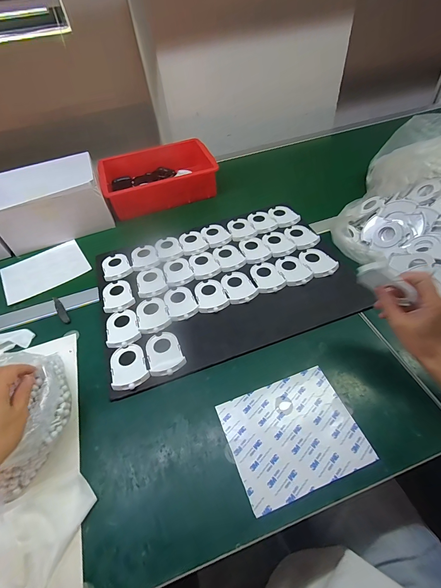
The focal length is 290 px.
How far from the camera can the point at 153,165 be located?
858 mm

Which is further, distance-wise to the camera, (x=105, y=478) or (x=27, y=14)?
(x=27, y=14)

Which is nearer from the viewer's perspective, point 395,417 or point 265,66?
point 395,417

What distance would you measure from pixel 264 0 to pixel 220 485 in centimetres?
144.6

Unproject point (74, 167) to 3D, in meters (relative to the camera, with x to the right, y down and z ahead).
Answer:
(-0.346, -0.300, 0.699)

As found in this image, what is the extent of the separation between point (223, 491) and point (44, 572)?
8.38 inches

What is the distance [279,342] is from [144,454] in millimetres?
266

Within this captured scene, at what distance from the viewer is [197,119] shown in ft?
3.842

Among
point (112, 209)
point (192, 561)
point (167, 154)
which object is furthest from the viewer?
point (167, 154)

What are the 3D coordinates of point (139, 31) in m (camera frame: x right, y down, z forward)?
(-0.322, -1.042, 1.170)

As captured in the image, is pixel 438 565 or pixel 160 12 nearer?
pixel 438 565

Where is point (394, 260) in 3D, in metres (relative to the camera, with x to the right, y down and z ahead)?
(0.329, -0.062, 0.557)

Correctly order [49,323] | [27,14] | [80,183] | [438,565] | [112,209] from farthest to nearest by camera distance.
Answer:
[27,14] > [112,209] > [80,183] > [49,323] > [438,565]

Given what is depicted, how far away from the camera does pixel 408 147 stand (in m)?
0.626

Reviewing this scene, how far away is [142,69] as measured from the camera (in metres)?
1.334

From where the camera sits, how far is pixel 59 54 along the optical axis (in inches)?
51.10

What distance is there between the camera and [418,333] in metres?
0.391

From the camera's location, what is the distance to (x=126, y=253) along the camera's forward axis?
666 millimetres

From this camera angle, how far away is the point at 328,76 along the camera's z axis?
45.90 inches

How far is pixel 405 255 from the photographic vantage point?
557mm

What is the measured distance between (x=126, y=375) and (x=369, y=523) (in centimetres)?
42.9

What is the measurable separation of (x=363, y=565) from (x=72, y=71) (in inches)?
74.21

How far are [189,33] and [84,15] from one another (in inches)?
18.75
